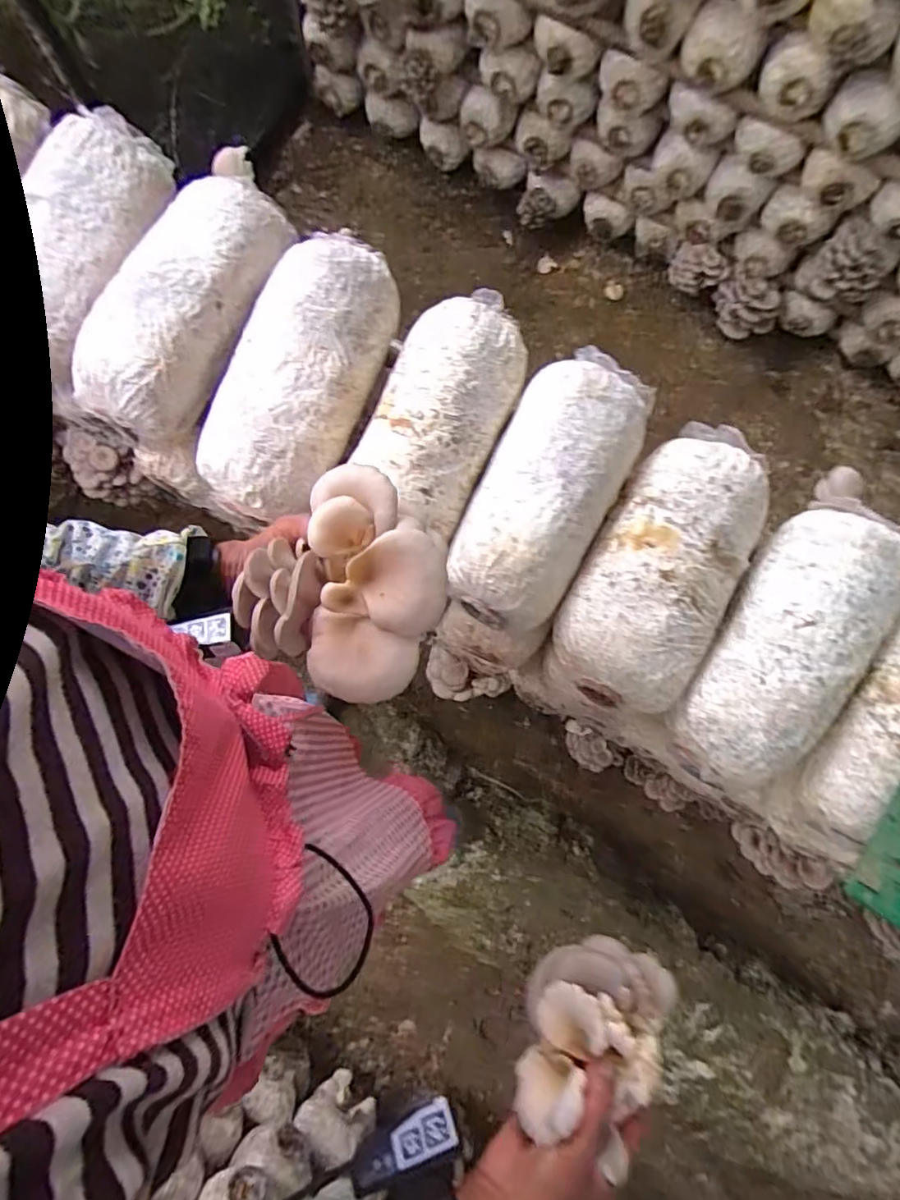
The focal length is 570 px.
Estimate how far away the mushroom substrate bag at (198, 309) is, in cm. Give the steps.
Opposite edges: (248, 175), (113, 427)
Real size ≈ 33.6 cm
Apparent size = sqrt((248 - 113)^2 + (427 - 175)^2) = 286 px
Depth = focal length * real size / apparent size = 570 * 33.6 / 286 = 67.0 cm
